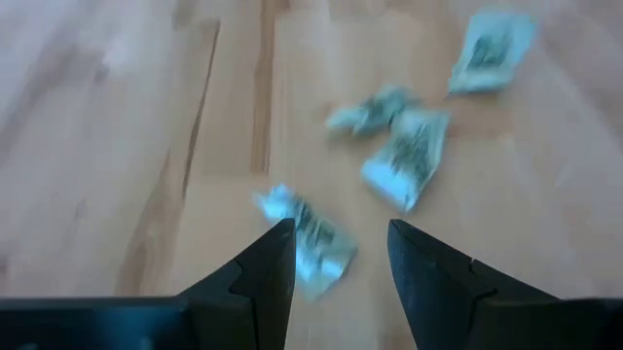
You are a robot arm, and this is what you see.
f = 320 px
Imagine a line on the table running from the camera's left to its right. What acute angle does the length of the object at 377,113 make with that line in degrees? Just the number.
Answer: 34
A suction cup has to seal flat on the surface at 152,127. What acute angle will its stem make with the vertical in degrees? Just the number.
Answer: 0
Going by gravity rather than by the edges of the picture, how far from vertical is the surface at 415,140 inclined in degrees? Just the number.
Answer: 77
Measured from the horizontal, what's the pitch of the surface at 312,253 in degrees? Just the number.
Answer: 12
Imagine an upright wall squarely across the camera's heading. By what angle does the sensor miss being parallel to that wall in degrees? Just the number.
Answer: 56
